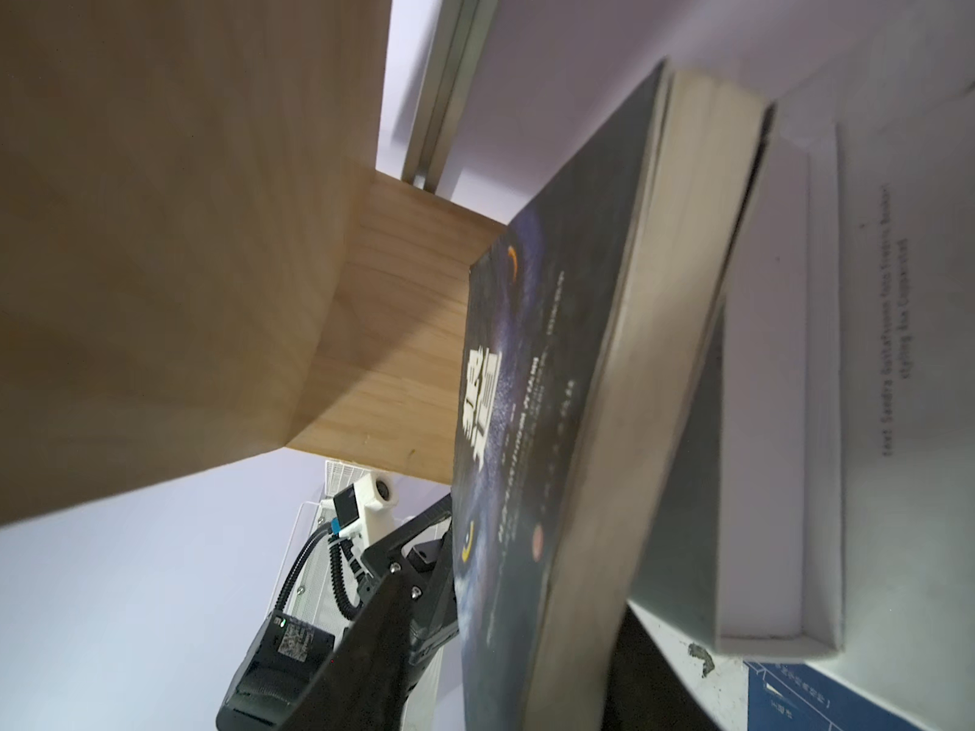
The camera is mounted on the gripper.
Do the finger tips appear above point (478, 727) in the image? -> yes
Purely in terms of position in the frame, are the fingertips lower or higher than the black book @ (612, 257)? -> lower
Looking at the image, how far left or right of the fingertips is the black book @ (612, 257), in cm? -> right: 2
